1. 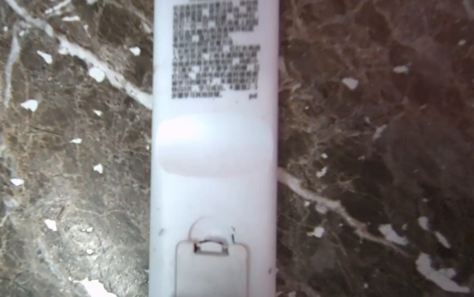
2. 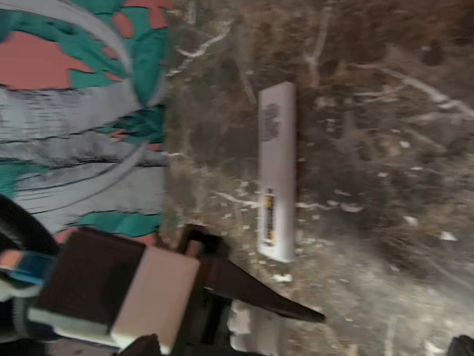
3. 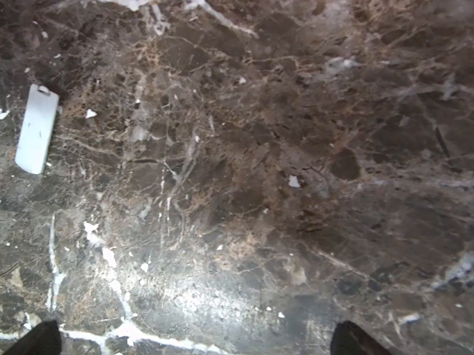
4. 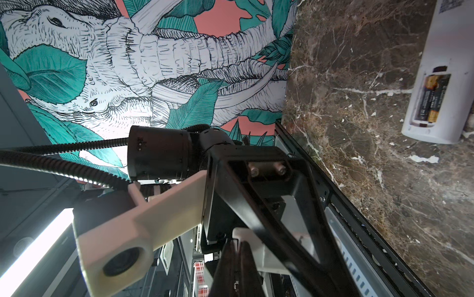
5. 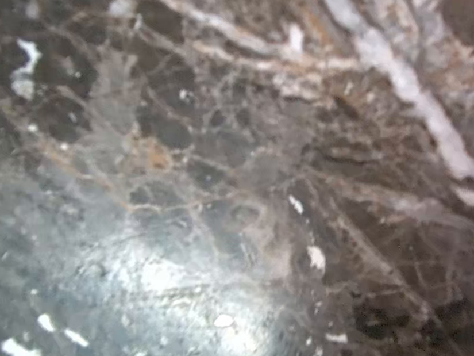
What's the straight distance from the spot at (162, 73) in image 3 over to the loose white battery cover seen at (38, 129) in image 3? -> ~4.0 inches.
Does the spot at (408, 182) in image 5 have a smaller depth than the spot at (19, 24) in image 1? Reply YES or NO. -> YES.
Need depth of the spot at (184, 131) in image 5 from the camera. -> ~3.8 inches.
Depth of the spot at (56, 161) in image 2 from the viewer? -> ~27.2 inches.
